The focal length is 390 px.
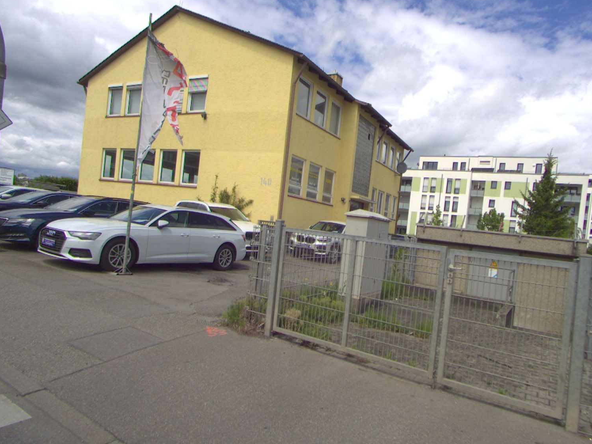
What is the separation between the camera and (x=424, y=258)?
11.4m

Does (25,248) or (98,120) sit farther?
(98,120)

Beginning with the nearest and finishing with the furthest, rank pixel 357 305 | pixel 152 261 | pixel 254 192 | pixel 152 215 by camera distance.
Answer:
pixel 357 305
pixel 152 261
pixel 152 215
pixel 254 192

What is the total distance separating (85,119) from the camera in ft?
77.2

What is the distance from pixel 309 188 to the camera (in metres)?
18.6

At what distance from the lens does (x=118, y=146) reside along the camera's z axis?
21828 millimetres

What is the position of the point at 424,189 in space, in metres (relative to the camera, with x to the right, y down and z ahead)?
(21.77, -5.33, 65.03)

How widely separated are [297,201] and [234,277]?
8354mm

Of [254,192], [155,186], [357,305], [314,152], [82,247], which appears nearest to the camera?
[357,305]

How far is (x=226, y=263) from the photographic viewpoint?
34.4 feet

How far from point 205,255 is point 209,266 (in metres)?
1.01

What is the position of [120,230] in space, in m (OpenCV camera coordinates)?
(-3.51, 0.17, 8.10)

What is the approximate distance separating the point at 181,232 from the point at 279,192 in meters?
7.34

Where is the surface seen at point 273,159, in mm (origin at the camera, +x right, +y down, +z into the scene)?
(-896, -2499, 16401)

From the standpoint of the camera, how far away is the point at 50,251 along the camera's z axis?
7767mm

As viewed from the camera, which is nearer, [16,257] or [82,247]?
[82,247]

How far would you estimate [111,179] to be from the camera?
2216cm

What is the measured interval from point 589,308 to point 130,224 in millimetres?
7576

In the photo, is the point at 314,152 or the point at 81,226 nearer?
the point at 81,226

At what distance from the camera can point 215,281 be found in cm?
886

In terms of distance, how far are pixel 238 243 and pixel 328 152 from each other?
390 inches

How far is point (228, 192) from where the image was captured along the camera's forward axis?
17323 millimetres

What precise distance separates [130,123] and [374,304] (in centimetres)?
1872
